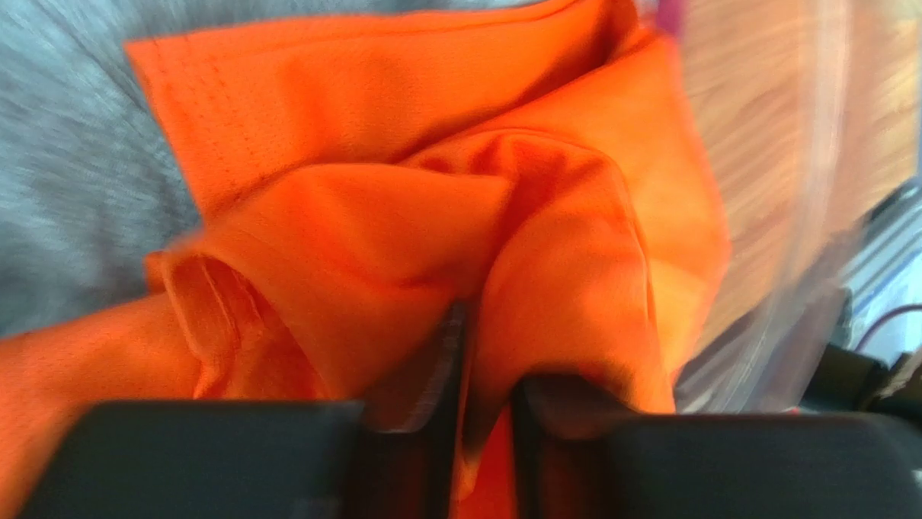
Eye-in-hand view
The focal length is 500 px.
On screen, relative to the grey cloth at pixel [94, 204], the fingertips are lower.
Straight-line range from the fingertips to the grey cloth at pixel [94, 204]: 13.5 cm.
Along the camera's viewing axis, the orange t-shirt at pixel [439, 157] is 15.8 cm out.
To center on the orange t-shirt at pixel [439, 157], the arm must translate left.
